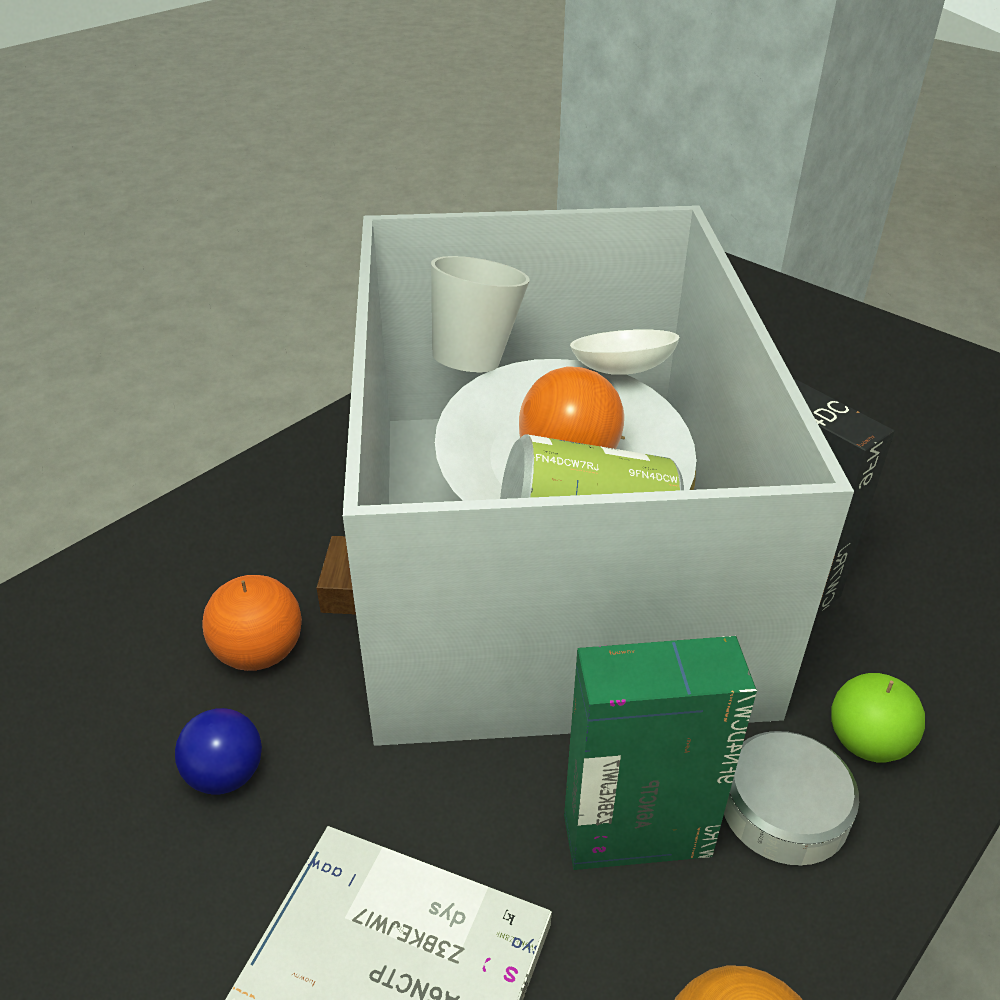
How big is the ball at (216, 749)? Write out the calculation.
True span: about 5.5 cm
Opposite edges: (189, 722), (247, 780)
Span in pixels = sqrt((247 - 189)^2 + (780 - 722)^2) = 82 px
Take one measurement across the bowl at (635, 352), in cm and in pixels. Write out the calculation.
True span: about 7.9 cm
Opposite edges: (573, 352), (672, 352)
Span in pixels = 672 - 573 = 99 px
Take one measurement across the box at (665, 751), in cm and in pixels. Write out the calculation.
True span: about 10.2 cm
Opposite edges: (569, 759), (741, 746)
Span in pixels = sqrt((741 - 569)^2 + (759 - 746)^2) = 172 px
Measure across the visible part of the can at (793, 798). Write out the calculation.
True span: about 8.6 cm
Opposite edges: (777, 862), (810, 738)
Span in pixels = sqrt((810 - 777)^2 + (862 - 738)^2) = 128 px
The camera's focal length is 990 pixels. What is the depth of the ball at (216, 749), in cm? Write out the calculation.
Depth = focal length * true span / span in pixels = 990 * 5.5 / 82 = 66.4 cm
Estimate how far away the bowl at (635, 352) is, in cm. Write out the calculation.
Depth = focal length * true span / span in pixels = 990 * 7.9 / 99 = 79.0 cm
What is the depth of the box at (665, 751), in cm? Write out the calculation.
Depth = focal length * true span / span in pixels = 990 * 10.2 / 172 = 58.7 cm
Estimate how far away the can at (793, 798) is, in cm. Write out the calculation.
Depth = focal length * true span / span in pixels = 990 * 8.6 / 128 = 66.5 cm
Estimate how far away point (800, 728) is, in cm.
72.0
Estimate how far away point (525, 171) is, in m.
3.337
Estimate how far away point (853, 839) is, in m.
0.653
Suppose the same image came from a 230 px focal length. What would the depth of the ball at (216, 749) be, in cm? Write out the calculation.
Depth = focal length * true span / span in pixels = 230 * 5.5 / 82 = 15.4 cm
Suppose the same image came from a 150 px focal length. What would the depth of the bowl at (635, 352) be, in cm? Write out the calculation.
Depth = focal length * true span / span in pixels = 150 * 7.9 / 99 = 12.0 cm
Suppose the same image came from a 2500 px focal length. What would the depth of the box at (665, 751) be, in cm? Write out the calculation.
Depth = focal length * true span / span in pixels = 2500 * 10.2 / 172 = 148.3 cm
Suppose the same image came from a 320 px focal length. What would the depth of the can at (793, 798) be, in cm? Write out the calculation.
Depth = focal length * true span / span in pixels = 320 * 8.6 / 128 = 21.5 cm
